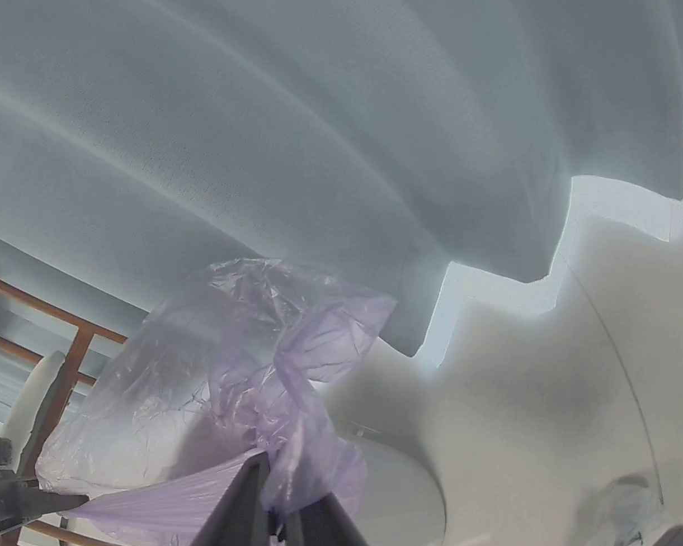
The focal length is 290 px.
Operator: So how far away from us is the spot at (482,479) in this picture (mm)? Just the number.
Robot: 246
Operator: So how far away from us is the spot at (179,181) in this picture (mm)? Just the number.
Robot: 182
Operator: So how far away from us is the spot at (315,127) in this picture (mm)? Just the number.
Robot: 241
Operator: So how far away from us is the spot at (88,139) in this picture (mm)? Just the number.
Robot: 139
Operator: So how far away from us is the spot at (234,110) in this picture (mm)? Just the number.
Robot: 199
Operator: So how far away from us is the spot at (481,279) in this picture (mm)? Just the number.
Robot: 373
